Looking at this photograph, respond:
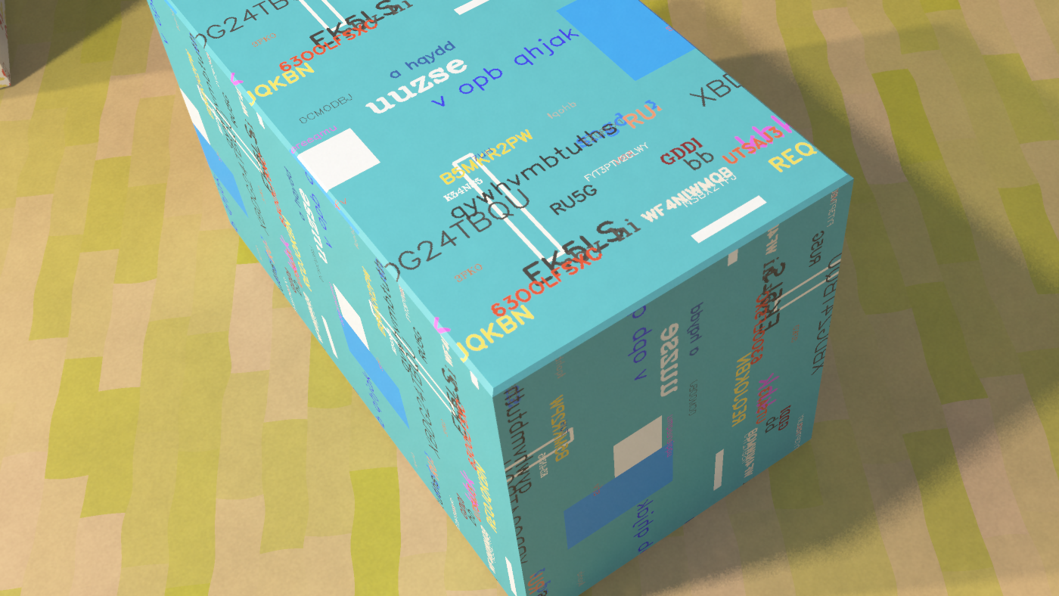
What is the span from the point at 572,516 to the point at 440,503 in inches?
1.80

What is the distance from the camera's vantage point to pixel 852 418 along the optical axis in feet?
0.94

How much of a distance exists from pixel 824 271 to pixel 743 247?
28mm

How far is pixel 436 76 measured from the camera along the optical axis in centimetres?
24.1

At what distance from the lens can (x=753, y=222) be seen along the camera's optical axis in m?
0.21

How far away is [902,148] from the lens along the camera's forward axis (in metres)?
0.33

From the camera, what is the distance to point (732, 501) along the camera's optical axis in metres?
0.28

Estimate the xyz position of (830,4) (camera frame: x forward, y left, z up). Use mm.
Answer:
(366, -81, 79)

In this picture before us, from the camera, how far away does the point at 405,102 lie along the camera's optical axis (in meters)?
0.24

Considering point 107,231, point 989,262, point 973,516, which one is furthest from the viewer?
point 107,231

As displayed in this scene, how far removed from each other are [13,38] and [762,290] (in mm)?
252

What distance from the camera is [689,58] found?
23.9cm

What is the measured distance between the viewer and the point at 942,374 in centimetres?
29.0

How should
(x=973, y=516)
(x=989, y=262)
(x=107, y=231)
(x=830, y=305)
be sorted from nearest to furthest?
(x=830, y=305) → (x=973, y=516) → (x=989, y=262) → (x=107, y=231)

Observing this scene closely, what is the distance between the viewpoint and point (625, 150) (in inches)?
8.93

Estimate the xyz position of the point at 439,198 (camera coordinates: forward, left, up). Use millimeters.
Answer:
(223, 15, 16)

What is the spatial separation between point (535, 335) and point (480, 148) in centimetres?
4.1

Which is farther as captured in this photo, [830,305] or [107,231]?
[107,231]

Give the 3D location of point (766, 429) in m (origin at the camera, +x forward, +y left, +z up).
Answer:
(0.265, -0.046, -0.026)

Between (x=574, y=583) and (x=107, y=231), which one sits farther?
(x=107, y=231)

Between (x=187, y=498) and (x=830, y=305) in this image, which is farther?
(x=187, y=498)

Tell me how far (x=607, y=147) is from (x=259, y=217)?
97 millimetres
